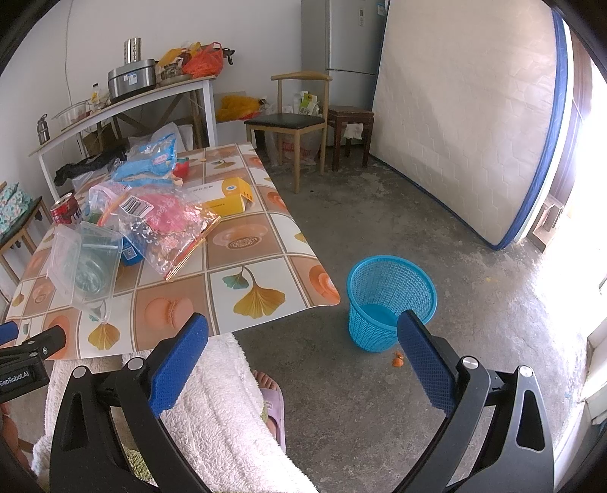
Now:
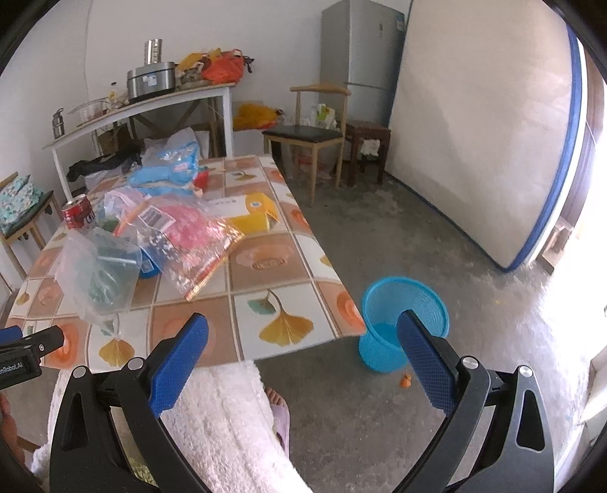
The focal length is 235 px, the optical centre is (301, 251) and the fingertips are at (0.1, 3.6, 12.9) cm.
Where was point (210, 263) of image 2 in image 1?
[188, 245]
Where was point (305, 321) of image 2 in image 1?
[278, 293]
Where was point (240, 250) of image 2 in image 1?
[217, 231]
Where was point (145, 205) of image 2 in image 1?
[126, 196]
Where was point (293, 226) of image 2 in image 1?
[268, 207]
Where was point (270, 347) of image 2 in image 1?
[244, 320]
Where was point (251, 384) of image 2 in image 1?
[234, 363]
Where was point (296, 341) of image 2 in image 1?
[268, 313]
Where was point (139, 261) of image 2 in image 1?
[120, 245]
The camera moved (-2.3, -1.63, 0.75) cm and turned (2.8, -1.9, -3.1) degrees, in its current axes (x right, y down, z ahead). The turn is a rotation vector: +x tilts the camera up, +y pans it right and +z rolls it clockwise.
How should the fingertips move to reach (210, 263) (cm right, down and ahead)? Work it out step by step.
Match in image 1: (188, 245)
Lens distortion: too large to triangulate
Estimated depth ≈ 26.3 cm
Right of the camera ≈ -10.7 cm
Down from the camera ≈ 1.4 cm
From the fingertips = (right, down, depth) − fingertips = (-10.7, 1.4, 26.3) − (0.1, 3.6, 12.9) = (-10.8, -2.2, 13.4) cm
Would closing now pinch that exact spot? no
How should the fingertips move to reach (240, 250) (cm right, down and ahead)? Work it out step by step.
Match in image 1: (217, 231)
Lens distortion: too large to triangulate
Estimated depth ≈ 30.8 cm
Right of the camera = (x − centre x) × depth ÷ focal length = (240 − 301) × 30.8 ÷ 235 = -8.0 cm
Down from the camera = (y − centre y) × depth ÷ focal length = (250 − 251) × 30.8 ÷ 235 = -0.1 cm
From the fingertips = (right, down, depth) − fingertips = (-8.0, -0.1, 30.8) − (0.1, 3.6, 12.9) = (-8.1, -3.7, 17.9) cm
Would closing now pinch that exact spot? no
